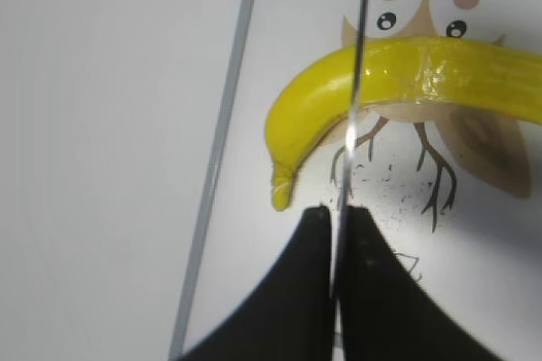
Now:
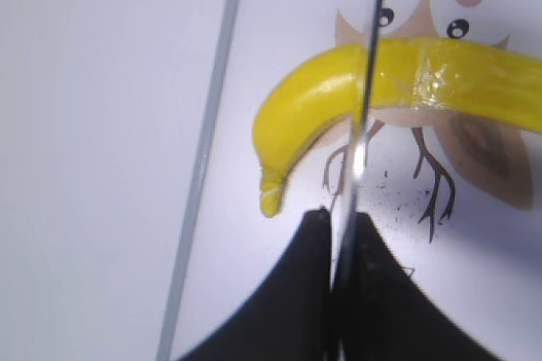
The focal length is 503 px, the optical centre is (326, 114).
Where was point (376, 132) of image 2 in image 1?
[381, 128]
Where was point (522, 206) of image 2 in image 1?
[521, 194]
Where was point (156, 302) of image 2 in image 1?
[172, 296]
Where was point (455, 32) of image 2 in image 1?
[453, 32]
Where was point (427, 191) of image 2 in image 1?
[430, 183]
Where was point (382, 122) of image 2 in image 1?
[385, 119]
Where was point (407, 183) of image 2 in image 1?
[411, 176]
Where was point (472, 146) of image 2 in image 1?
[472, 139]
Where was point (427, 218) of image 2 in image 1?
[430, 209]
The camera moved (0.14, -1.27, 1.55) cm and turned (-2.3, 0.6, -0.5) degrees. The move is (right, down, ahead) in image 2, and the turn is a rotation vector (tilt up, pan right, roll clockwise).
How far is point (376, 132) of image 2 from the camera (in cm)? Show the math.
In image 1: (381, 128)
Lens distortion: small
With the camera's turn undone = (381, 128) rotated by (2.3, -0.6, 0.5) degrees = (376, 108)
Shift in y = 108 - 132 = -24 px
Pixels from centre = 108 - 114 = -6 px
Depth = (focal length · move down - pixels from centre · move ahead) / shift = (503 · (-1.27) - (-6) · 1.55) / (-24) = (-638.81 - (-9.3)) / (-24) = -629.51 / (-24) = 26.2 cm
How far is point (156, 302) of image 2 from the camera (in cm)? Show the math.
In image 1: (172, 296)
Lens distortion: small
With the camera's turn undone = (172, 296) rotated by (2.3, -0.6, 0.5) degrees = (167, 273)
Shift in y = 273 - 302 = -29 px
Pixels from centre = 273 - 114 = 159 px
Depth = (focal length · move down - pixels from centre · move ahead) / shift = (503 · (-1.27) - 159 · 1.55) / (-29) = (-638.81 - 246.45) / (-29) = -885.26 / (-29) = 30.5 cm
